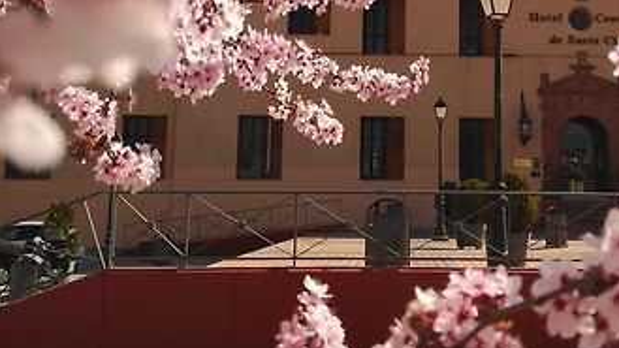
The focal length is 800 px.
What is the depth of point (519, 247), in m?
9.281
